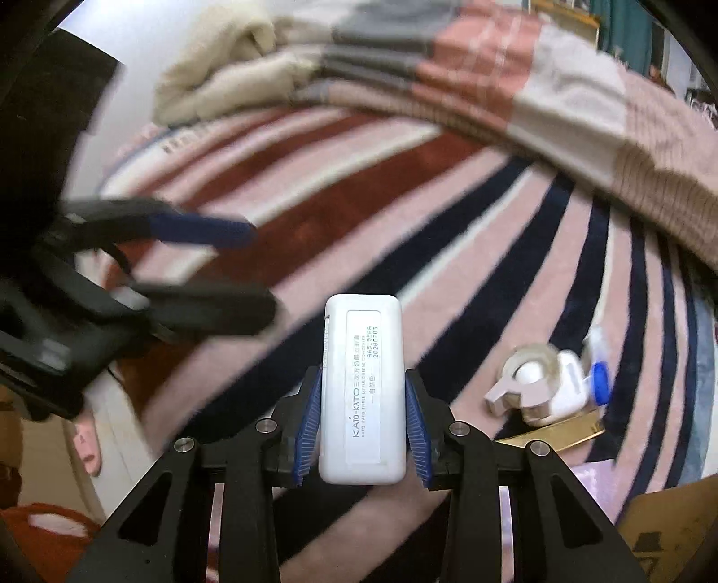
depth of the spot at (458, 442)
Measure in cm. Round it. 7 centimetres.
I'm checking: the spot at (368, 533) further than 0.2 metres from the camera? No.
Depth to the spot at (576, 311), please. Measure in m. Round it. 0.17 metres.
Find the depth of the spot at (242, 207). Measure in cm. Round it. 25 centimetres.
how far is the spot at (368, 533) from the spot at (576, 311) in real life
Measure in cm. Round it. 22 centimetres.
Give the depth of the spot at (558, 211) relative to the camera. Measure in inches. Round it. 10 inches.
